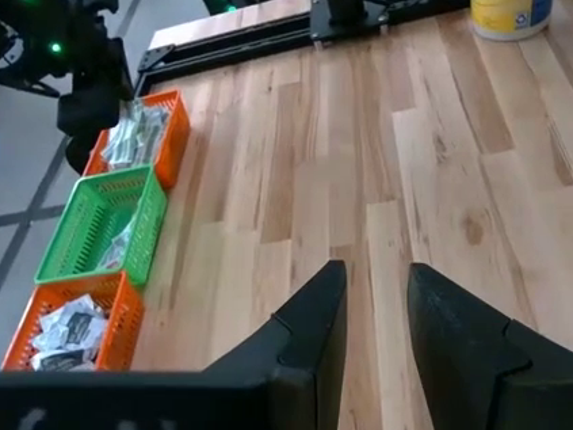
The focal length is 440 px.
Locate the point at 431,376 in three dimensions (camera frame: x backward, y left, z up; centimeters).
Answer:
(-8.4, -2.9, -3.2)

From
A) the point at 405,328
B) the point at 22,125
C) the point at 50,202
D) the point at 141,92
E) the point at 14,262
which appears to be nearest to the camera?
the point at 405,328

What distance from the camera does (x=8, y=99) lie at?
2.944 meters

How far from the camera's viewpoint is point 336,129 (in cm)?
58.2

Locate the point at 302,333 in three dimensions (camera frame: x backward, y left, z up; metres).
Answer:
(-0.070, -0.003, -0.019)

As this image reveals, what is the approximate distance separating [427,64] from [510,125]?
16.7 centimetres

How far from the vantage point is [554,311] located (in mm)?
356

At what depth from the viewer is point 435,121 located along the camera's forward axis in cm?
53.0

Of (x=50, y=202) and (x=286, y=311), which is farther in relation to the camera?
(x=50, y=202)

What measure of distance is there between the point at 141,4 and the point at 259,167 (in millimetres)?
3116

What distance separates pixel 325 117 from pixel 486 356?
56.5cm

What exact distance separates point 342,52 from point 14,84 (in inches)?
16.93

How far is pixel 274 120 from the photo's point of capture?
63.7 cm

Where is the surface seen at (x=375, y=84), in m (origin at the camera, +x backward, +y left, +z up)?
(-0.609, -0.127, 0.184)

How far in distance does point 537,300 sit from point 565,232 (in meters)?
0.078

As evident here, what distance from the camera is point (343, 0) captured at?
2.175 feet

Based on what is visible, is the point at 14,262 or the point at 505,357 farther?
the point at 14,262

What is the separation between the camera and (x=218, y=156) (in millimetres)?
630

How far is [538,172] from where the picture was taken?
17.25 inches

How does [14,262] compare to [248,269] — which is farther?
[14,262]

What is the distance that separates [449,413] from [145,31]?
3.223 metres

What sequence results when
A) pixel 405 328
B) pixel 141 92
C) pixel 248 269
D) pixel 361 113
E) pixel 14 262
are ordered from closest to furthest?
pixel 405 328, pixel 248 269, pixel 361 113, pixel 141 92, pixel 14 262

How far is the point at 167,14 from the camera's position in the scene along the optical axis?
117.05 inches
